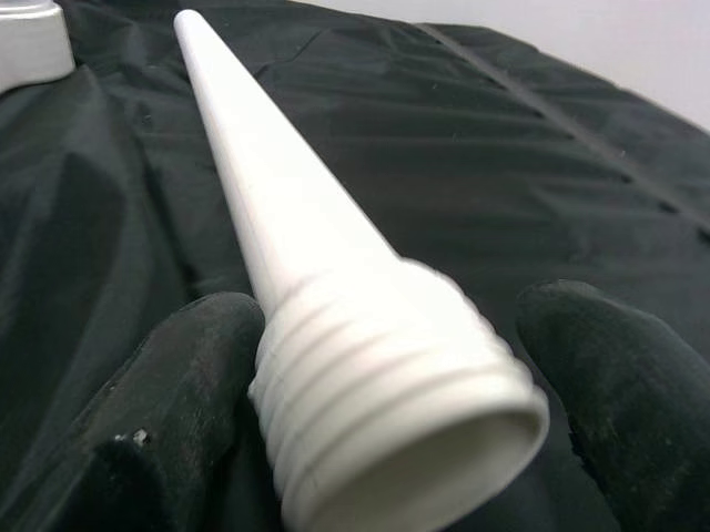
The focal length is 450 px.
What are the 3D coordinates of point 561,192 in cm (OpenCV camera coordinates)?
(9.0, -3.0, 19.5)

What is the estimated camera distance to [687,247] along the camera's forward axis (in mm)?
169

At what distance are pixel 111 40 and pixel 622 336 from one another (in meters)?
0.342

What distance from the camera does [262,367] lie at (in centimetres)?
7.8

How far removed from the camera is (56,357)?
0.103 metres

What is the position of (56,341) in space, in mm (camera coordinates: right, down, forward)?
(-71, 19, 106)

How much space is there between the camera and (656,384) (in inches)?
2.46

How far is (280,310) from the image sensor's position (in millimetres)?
84

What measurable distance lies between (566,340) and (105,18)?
1.253 ft

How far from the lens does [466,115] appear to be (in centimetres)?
24.7

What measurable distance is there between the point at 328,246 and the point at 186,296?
0.177 feet

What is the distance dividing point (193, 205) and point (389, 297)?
0.360 feet

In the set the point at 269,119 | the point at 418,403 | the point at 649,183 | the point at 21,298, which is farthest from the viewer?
the point at 649,183

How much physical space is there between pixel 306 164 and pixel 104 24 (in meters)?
0.283

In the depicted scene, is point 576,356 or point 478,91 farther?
point 478,91

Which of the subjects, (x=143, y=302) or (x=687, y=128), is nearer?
(x=143, y=302)

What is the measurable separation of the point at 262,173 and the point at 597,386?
98 mm

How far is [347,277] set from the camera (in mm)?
80

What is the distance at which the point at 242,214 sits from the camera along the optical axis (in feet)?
0.406

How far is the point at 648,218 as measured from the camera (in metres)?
0.182

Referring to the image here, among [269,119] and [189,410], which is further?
[269,119]

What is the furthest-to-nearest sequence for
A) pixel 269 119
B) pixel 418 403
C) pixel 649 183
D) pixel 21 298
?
pixel 649 183 → pixel 269 119 → pixel 21 298 → pixel 418 403

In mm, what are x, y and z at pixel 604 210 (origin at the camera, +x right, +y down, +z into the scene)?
(103, -21, 185)
